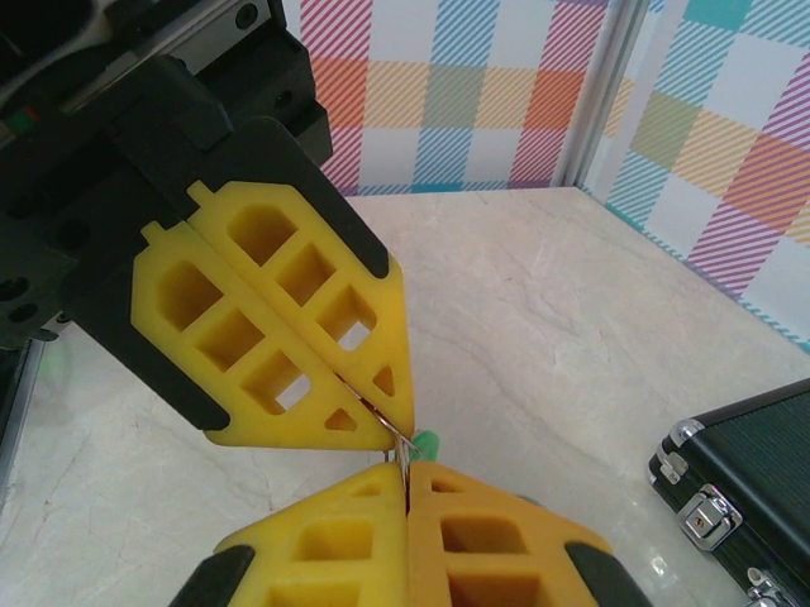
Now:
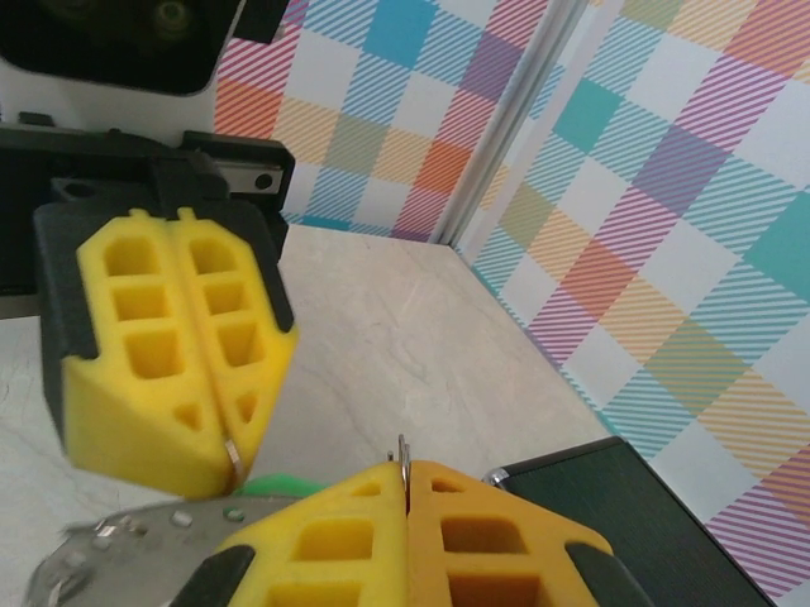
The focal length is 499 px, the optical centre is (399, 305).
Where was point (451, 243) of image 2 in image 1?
[576, 183]
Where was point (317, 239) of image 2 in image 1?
[429, 204]
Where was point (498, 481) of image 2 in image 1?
[690, 434]
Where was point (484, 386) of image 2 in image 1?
[646, 330]
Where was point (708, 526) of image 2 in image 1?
out of view
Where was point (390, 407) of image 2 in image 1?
[539, 366]
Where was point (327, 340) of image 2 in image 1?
[456, 304]
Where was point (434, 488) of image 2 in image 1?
on the gripper
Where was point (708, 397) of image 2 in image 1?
out of view
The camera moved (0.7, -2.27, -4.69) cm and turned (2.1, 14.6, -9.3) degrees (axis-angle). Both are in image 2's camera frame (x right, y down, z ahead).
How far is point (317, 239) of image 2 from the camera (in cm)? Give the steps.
In image 1: (429, 204)
Lens distortion: small
Without the rotation = (429, 204) rotated by (-2.1, -14.6, 9.3) degrees = (316, 218)
Disparity in y = 218 − 239 = -21 px
Pixels from centre = 218 − 305 = -87 px
Depth = (focal length × move down − pixels from centre × move ahead) ÷ disparity = (499 × (-2.27) − (-87) × (-4.69)) ÷ (-21) = (-1132.73 − 408.03) ÷ (-21) = -1540.76 ÷ (-21) = 73.4 cm
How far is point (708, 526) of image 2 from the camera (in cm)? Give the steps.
In image 1: out of view, so can't triangulate
Depth by eye ≈ 57.4 cm
